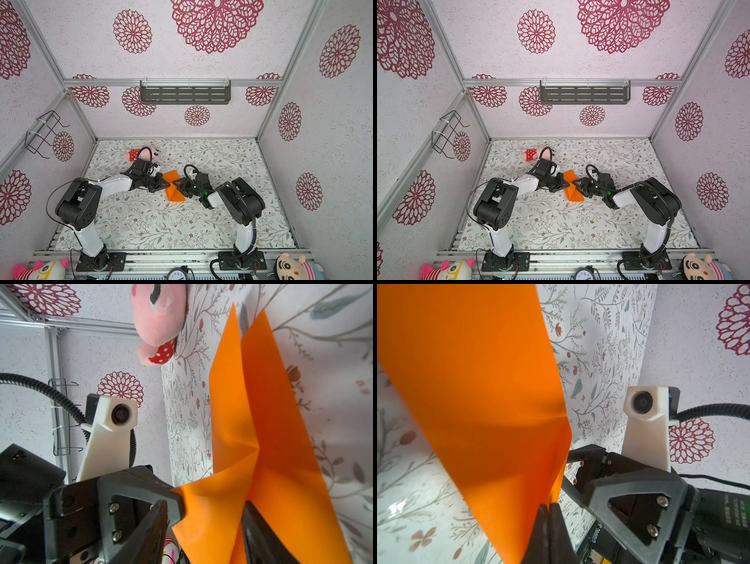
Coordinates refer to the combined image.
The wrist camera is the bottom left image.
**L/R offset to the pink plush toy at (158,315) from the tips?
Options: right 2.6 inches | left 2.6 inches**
left 2.6 inches

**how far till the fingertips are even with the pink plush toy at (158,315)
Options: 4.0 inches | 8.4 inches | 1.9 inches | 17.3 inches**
8.4 inches

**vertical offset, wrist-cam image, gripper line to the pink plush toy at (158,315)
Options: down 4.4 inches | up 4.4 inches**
up 4.4 inches

